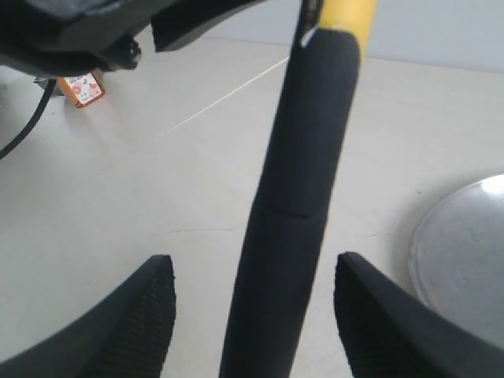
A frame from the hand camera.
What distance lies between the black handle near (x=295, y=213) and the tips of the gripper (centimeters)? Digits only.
4.2
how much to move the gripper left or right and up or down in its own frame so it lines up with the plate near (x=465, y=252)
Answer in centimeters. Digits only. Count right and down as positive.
[16.9, 9.2]
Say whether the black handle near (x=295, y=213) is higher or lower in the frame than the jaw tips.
Higher.
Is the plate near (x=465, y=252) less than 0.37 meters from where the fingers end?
Yes.
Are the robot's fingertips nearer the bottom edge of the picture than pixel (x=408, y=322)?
No.
